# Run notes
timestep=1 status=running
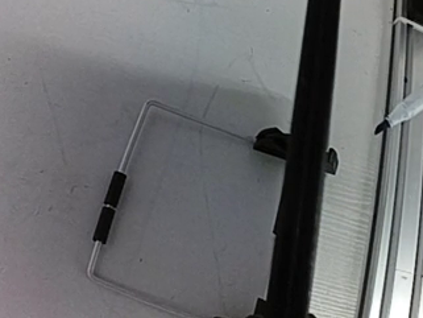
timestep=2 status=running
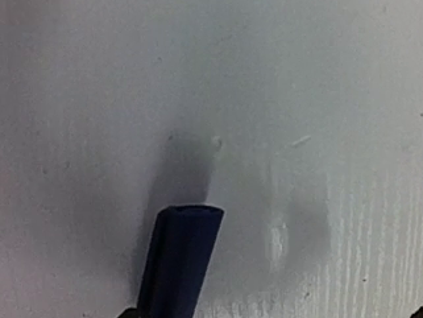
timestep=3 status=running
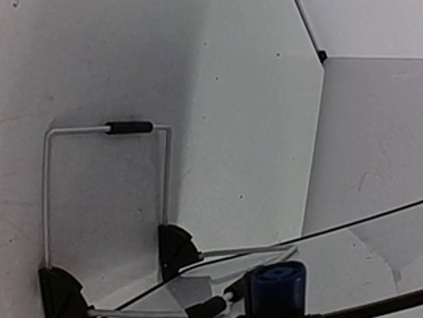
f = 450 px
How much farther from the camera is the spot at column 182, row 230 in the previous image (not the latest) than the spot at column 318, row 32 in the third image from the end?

0.024 m

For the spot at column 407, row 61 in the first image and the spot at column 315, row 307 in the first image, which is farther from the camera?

the spot at column 407, row 61 in the first image

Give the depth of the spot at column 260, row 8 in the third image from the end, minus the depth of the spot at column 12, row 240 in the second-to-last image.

0.332 m

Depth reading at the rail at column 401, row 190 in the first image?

0.385 m

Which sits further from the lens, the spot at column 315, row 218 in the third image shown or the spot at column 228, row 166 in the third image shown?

the spot at column 315, row 218 in the third image shown

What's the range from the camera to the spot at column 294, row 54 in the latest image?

0.795 m

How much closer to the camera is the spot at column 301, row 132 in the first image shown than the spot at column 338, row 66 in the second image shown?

0.037 m

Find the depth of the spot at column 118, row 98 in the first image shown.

0.370 m

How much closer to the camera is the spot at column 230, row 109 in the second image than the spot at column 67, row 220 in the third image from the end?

0.216 m

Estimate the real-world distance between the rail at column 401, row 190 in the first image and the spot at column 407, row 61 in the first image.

0.155 m

